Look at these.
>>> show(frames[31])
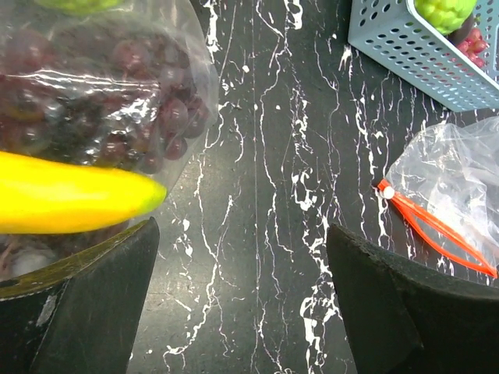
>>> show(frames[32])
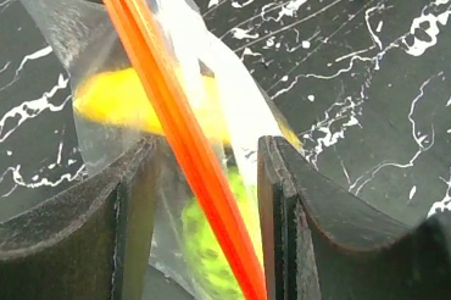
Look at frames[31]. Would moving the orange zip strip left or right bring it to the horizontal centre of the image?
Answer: left
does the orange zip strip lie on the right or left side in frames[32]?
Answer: left
